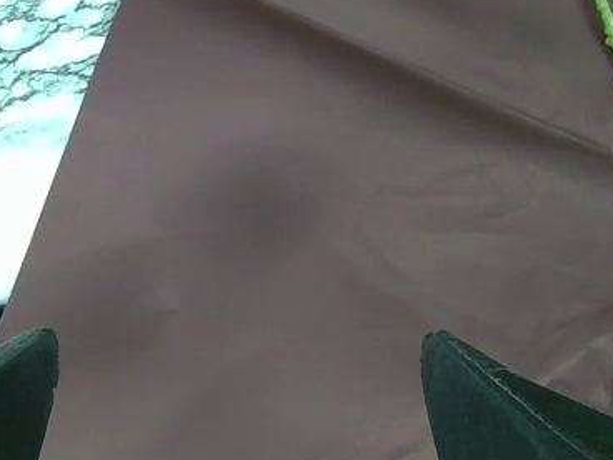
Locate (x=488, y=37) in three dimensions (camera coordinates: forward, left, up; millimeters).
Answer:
(310, -83, 88)

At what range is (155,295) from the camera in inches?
11.56

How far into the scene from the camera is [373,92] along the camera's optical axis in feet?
0.997

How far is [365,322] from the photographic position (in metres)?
0.312

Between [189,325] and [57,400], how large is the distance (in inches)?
2.67

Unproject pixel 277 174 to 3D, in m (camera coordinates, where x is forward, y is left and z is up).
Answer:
(0.300, 0.014, 0.025)

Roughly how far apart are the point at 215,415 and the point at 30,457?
174 millimetres

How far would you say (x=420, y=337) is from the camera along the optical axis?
1.040 ft

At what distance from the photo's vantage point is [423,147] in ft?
1.016

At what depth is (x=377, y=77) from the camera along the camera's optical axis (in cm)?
30.4

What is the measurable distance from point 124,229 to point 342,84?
0.390 ft

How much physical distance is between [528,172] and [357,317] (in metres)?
0.107

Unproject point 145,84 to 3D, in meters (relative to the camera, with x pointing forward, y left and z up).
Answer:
(0.289, 0.072, 0.065)

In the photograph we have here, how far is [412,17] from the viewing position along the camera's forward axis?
0.304 metres

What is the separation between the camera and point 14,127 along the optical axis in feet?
0.929

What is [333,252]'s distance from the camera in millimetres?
307

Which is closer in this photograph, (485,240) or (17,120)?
(17,120)

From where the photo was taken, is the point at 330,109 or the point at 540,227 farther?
the point at 540,227

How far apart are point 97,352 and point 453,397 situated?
20.4 cm

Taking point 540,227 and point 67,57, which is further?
point 540,227

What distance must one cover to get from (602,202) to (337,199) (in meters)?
0.130
